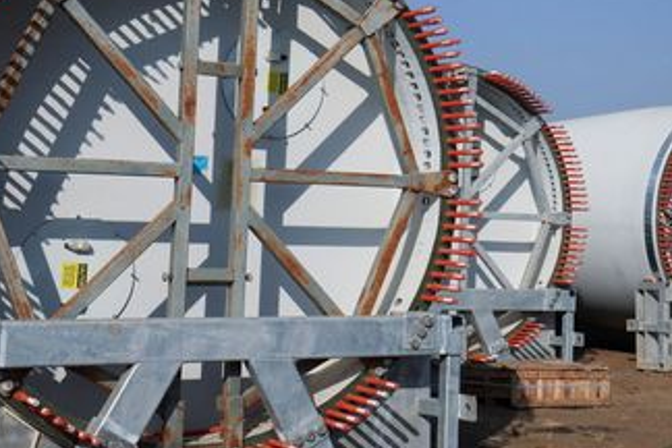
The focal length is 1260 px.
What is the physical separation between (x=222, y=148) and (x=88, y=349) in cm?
175

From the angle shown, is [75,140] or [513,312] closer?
[75,140]

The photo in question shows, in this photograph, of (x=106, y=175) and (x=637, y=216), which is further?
(x=637, y=216)

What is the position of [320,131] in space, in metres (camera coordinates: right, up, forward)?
(-0.10, 0.59, 7.98)

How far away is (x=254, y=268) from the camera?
7.79 meters

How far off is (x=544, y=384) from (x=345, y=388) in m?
4.63

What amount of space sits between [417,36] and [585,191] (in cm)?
857

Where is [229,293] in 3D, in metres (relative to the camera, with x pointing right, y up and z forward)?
(-0.59, -0.38, 7.20)

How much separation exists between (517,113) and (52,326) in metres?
9.71

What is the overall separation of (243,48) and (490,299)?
274 inches

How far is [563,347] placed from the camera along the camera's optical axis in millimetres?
14378

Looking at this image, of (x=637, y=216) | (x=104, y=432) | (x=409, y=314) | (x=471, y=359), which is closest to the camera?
(x=104, y=432)

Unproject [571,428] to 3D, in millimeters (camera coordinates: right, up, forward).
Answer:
(1948, -1682, 10466)

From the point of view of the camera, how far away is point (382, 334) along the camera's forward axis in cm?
727

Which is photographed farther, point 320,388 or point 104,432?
point 320,388

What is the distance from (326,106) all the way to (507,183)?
7.50m

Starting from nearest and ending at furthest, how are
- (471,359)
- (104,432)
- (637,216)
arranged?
(104,432)
(471,359)
(637,216)

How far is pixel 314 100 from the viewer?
7962mm

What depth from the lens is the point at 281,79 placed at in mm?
7757

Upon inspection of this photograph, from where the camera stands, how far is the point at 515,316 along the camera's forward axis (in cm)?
1452

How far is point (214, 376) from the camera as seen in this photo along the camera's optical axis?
7.45 meters

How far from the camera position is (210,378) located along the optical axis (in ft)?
24.4

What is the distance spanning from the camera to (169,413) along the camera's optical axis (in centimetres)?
706
